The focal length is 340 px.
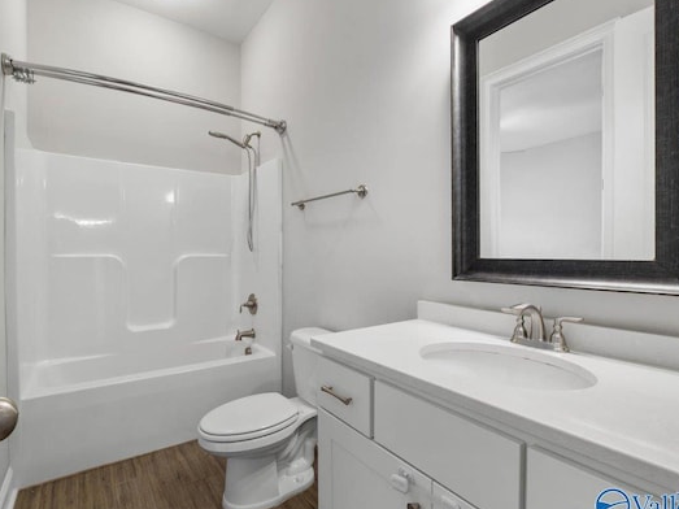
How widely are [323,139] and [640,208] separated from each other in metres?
1.44

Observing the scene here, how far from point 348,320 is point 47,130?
2.37 meters

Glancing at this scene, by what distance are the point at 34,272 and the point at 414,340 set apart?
7.65 feet

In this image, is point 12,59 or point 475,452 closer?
point 475,452

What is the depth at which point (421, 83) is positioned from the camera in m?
1.40

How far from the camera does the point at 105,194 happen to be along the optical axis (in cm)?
225

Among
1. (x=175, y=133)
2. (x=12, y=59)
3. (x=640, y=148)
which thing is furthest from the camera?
(x=175, y=133)

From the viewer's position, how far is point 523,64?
3.68 ft

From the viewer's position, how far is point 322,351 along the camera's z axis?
3.41ft

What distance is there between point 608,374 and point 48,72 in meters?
2.57

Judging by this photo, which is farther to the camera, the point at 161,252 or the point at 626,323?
the point at 161,252

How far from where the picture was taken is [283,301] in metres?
2.32

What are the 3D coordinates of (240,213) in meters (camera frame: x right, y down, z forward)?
(-0.83, -0.34, 2.80)

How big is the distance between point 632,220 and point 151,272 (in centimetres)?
262

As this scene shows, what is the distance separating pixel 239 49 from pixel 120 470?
3250 millimetres

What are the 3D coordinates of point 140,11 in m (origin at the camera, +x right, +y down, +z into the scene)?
(-1.53, -1.86, 2.53)

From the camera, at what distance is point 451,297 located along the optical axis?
1.30m

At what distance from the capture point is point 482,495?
2.11 ft

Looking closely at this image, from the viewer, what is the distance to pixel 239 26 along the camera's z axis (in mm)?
2769

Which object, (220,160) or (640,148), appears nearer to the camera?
(640,148)

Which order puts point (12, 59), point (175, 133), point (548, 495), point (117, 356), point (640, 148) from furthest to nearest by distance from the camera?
point (175, 133) > point (117, 356) > point (12, 59) > point (640, 148) > point (548, 495)

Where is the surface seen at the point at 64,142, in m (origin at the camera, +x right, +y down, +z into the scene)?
(-1.91, -0.78, 2.23)

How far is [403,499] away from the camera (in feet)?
2.62
